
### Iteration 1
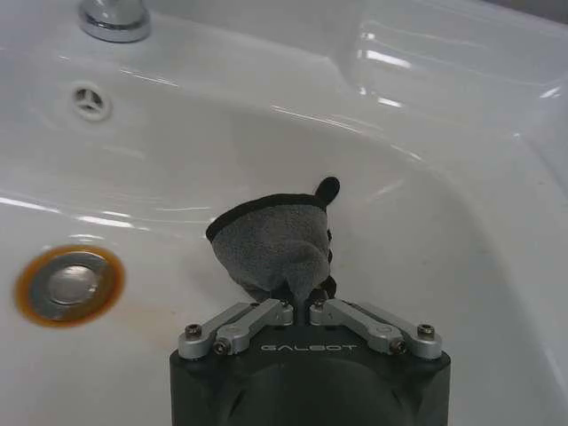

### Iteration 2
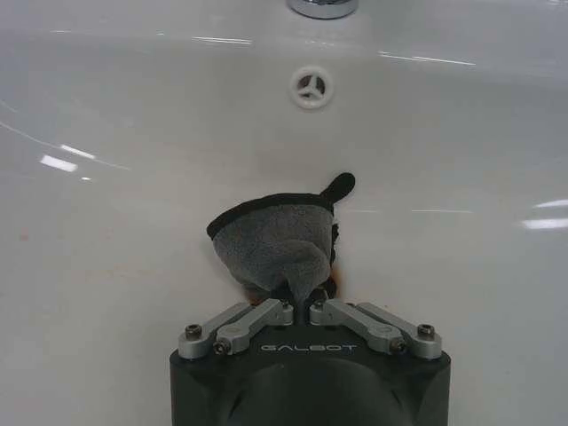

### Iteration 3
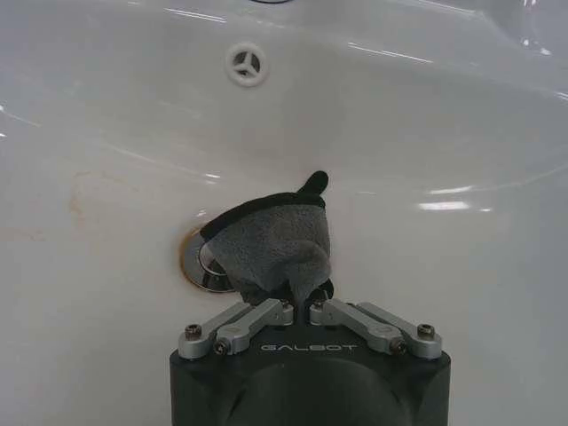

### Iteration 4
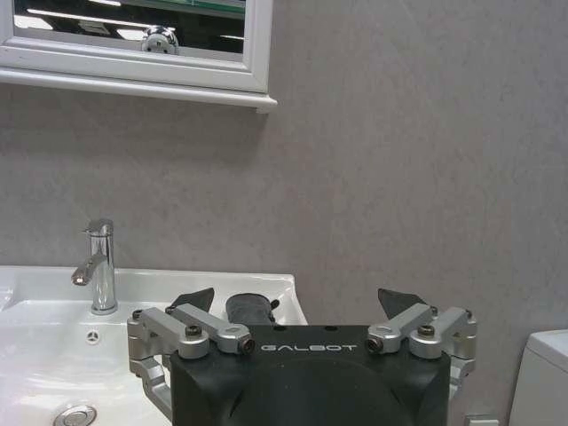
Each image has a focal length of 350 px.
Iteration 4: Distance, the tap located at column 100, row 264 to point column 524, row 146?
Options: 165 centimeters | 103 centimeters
103 centimeters
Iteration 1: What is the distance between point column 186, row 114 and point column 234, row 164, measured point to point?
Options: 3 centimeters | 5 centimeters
5 centimeters
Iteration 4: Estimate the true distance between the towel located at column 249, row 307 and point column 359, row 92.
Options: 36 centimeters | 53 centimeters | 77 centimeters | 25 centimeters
53 centimeters
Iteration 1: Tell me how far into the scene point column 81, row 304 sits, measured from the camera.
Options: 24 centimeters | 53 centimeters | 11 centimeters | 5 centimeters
24 centimeters
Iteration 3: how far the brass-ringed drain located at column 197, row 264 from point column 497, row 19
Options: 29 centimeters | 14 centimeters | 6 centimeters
29 centimeters
